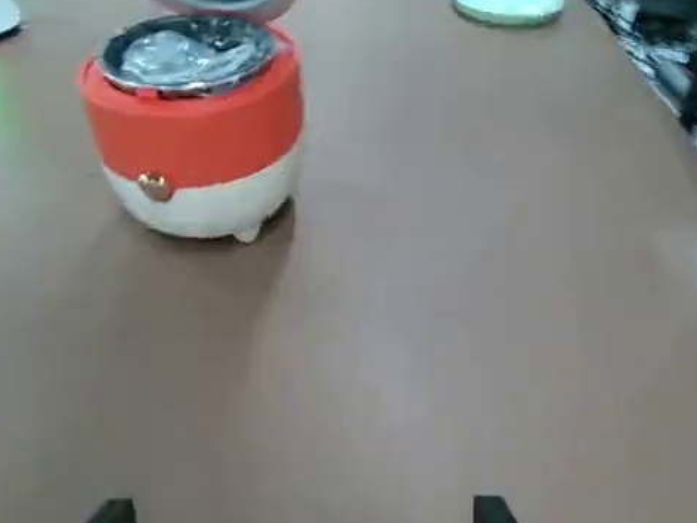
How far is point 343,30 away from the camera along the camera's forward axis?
939mm

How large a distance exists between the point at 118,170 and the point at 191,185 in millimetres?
66

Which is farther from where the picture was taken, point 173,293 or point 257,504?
point 173,293

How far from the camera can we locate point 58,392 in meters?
0.397

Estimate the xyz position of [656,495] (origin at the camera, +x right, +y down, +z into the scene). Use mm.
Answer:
(189, 144, 342)

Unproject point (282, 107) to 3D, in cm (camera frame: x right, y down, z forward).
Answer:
(-5.0, -11.7, 44.2)

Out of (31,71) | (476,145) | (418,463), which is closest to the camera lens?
(418,463)

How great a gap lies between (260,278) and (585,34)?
730 mm

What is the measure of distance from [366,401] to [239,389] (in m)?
0.091

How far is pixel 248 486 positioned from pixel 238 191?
0.224 m

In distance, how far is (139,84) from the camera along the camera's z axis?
0.391m

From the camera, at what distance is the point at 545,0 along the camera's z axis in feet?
3.268

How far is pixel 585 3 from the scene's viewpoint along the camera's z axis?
1.040 meters

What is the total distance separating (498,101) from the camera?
0.749 metres

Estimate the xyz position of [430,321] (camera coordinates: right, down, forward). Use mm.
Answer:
(65, 48, 455)

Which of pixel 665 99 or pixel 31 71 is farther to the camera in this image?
pixel 31 71

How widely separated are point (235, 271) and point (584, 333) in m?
0.291

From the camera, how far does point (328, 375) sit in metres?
0.411

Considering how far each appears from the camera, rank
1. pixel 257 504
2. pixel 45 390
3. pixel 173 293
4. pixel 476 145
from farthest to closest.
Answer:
pixel 476 145 → pixel 173 293 → pixel 45 390 → pixel 257 504

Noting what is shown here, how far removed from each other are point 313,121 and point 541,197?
28.5 centimetres

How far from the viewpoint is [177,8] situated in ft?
1.535

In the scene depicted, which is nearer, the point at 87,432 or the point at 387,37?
the point at 87,432

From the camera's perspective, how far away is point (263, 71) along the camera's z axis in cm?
42.5
